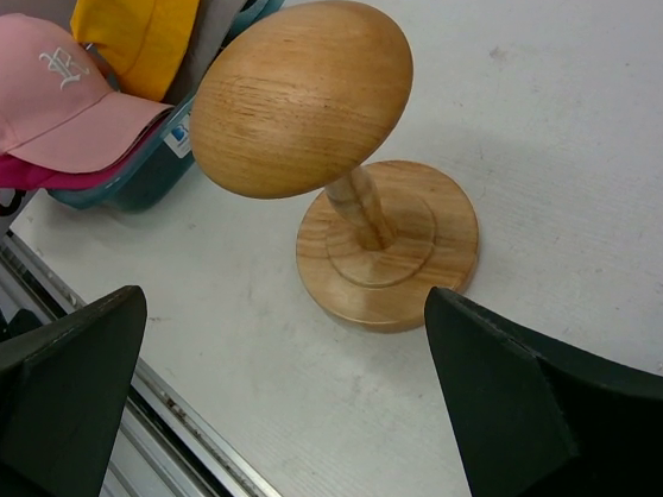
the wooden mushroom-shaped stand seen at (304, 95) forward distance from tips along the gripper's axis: 3.8 inches
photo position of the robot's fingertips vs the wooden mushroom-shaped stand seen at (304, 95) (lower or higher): lower
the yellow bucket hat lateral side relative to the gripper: left
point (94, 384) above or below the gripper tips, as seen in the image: below
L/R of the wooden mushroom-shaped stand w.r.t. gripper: right
